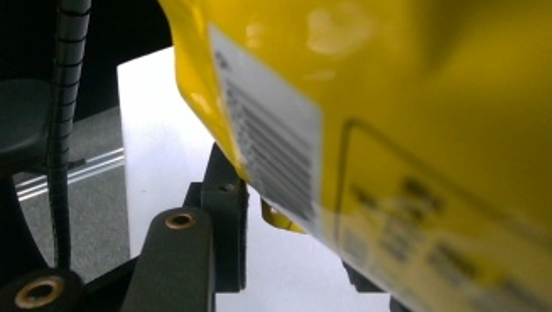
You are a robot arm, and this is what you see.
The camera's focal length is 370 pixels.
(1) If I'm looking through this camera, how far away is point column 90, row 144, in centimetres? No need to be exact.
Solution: roughly 130 centimetres
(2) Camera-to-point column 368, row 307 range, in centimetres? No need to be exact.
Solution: roughly 18 centimetres
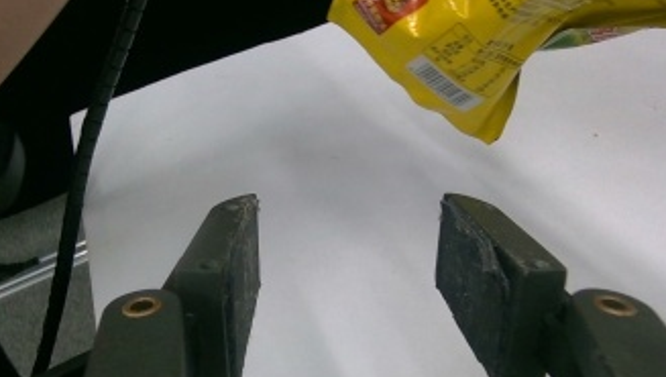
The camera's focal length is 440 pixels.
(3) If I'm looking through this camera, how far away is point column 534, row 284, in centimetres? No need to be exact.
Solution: roughly 7 centimetres
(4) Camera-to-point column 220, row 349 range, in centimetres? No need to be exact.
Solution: roughly 7 centimetres
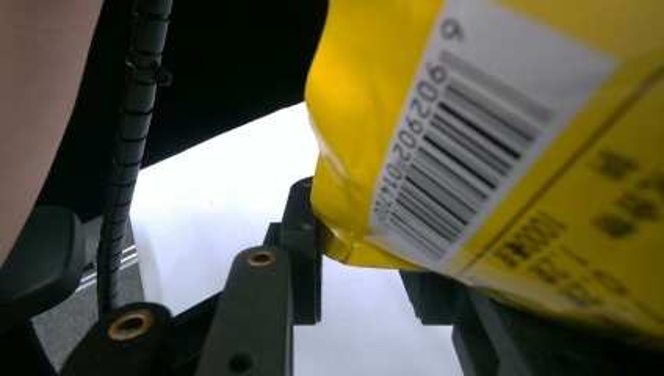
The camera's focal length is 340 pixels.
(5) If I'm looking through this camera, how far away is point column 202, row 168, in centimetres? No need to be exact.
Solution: roughly 33 centimetres
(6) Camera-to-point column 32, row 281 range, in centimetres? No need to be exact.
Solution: roughly 19 centimetres
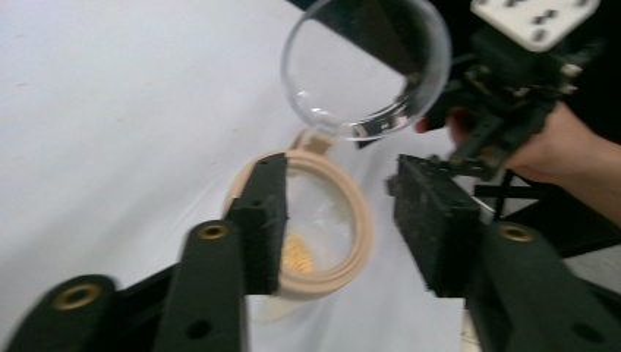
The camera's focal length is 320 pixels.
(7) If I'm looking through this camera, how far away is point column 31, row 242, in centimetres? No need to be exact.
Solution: roughly 19 centimetres
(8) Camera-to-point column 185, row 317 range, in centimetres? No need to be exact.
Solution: roughly 5 centimetres
